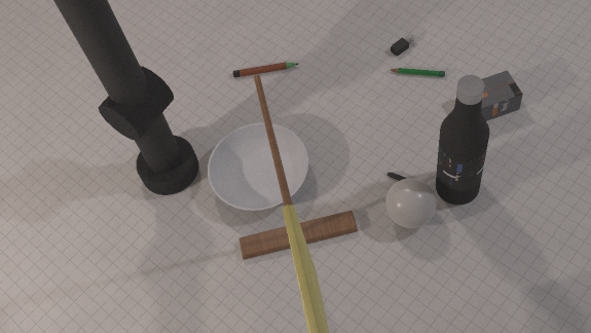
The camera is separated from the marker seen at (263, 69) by 117 centimetres.
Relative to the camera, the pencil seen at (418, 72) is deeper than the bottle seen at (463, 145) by 24 centimetres.
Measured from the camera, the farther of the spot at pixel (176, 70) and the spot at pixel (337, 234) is the spot at pixel (176, 70).
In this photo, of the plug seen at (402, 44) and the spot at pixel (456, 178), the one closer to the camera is the spot at pixel (456, 178).
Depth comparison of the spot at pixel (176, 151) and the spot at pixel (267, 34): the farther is the spot at pixel (267, 34).
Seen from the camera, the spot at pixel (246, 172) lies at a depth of 108 centimetres.
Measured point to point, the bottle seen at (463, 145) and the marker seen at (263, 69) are 39 centimetres apart.
